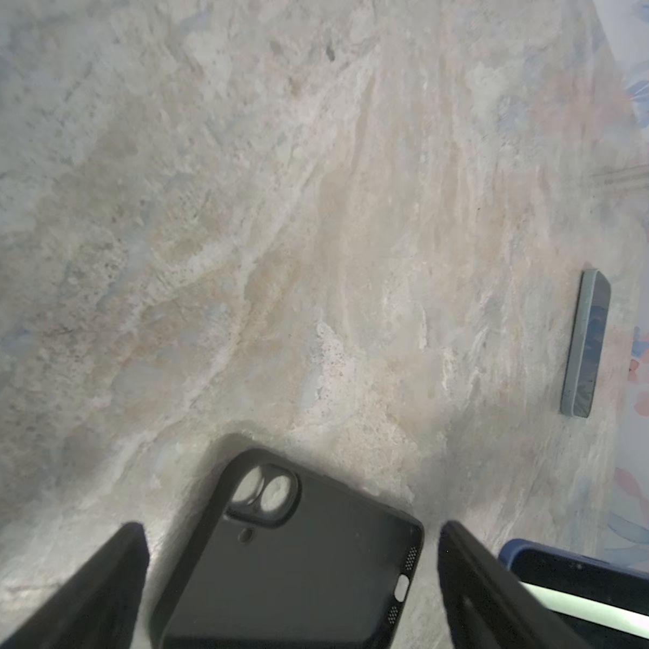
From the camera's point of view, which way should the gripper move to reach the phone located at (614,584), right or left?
right
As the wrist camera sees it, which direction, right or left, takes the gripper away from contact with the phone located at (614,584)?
left
